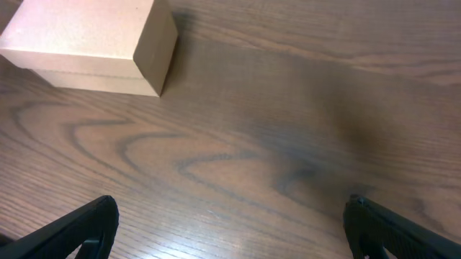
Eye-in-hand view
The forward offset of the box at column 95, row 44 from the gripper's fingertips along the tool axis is 9.1 inches.
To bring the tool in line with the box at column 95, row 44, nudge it left.
